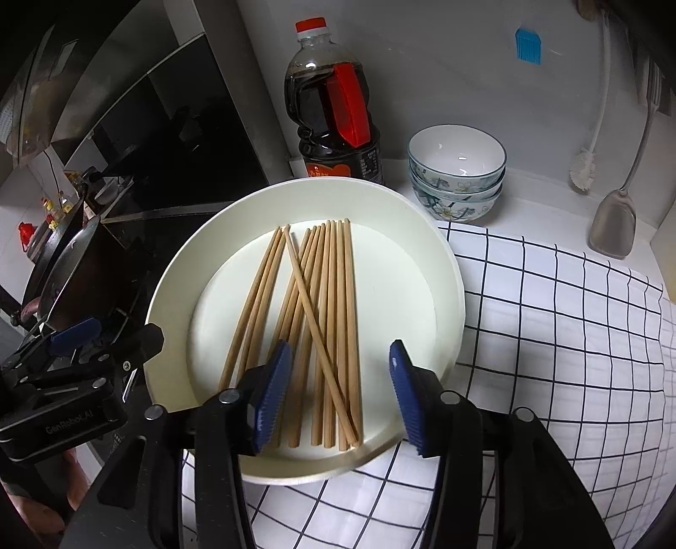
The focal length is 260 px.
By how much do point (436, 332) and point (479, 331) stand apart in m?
0.057

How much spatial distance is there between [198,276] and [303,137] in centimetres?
20.6

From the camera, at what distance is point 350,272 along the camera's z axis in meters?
0.256

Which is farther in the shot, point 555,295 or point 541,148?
point 541,148

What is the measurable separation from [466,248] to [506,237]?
5.7 centimetres

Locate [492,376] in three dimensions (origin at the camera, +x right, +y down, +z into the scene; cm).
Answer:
(14.0, 8.1, 19.9)

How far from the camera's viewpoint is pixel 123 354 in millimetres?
93

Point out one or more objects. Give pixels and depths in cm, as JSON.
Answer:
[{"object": "dark sauce bottle", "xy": [333, 114], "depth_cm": 23.5}, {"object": "white checked cloth", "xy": [549, 330], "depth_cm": 20.5}, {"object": "wooden chopsticks", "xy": [314, 320], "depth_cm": 23.2}, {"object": "wide cream plate", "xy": [439, 270], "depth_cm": 20.4}]

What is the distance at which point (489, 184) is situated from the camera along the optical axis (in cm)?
22.4

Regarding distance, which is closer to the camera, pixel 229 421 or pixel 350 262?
pixel 229 421

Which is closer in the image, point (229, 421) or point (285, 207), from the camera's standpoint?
point (229, 421)

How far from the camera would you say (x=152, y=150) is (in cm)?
32.9

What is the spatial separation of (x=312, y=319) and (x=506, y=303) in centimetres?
19.9

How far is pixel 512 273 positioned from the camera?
9.43 inches

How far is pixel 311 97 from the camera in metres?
0.214

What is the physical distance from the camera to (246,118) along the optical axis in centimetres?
27.8

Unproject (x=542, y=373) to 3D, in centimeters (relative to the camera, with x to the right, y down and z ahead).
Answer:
(19.6, 8.3, 18.5)

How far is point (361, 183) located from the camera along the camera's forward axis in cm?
25.2
